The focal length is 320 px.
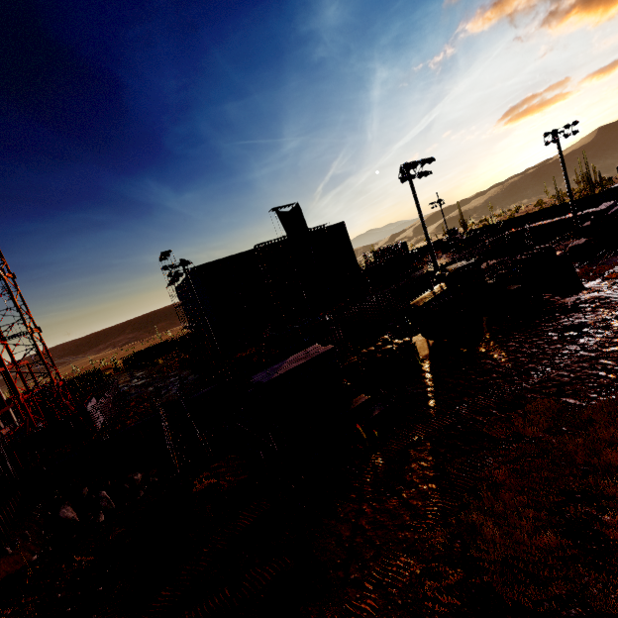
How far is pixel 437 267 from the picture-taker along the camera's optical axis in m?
22.4

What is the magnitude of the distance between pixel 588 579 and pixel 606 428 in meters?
4.55

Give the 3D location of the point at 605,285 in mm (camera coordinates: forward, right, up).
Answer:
(19216, 17788, 1413)

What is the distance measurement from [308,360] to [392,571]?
8.70 meters

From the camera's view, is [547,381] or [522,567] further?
[547,381]

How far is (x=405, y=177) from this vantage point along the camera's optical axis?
805 inches

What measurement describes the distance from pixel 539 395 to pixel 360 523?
7904mm

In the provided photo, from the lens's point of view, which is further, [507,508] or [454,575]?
[507,508]

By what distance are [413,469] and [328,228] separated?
42454 millimetres

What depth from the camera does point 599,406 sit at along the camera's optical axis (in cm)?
981

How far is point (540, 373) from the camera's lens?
502 inches

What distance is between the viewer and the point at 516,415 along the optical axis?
1056cm

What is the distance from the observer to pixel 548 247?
2802 centimetres

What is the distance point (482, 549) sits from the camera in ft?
23.3

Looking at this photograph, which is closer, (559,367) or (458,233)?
(559,367)

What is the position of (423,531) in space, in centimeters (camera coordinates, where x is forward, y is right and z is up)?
(799, 286, -556)

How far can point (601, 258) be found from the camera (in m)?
24.7

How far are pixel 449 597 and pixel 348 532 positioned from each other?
2933 mm

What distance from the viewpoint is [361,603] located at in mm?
6865

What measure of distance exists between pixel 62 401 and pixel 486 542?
3113 cm

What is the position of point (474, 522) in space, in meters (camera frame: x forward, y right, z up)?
(7.65, 3.96, -5.10)

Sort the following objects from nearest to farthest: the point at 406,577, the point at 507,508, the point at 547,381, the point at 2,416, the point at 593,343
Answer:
the point at 406,577
the point at 507,508
the point at 547,381
the point at 593,343
the point at 2,416

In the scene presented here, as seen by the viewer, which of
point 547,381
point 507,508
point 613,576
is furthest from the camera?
point 547,381
